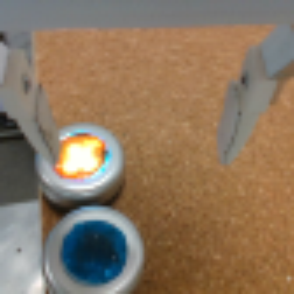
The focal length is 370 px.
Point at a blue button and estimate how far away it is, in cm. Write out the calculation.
Location: (92, 253)
Endpoints: (61, 253), (124, 253)
Size in the image = 124 − 61 = 63 px
Real size ≈ 4.0 cm
Distance from the camera = focal length × real size / size in the image = 370 × 4.0 / 63 = 23.5 cm
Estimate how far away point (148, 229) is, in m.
0.293
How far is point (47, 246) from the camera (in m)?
0.240
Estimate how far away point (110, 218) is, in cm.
25.3
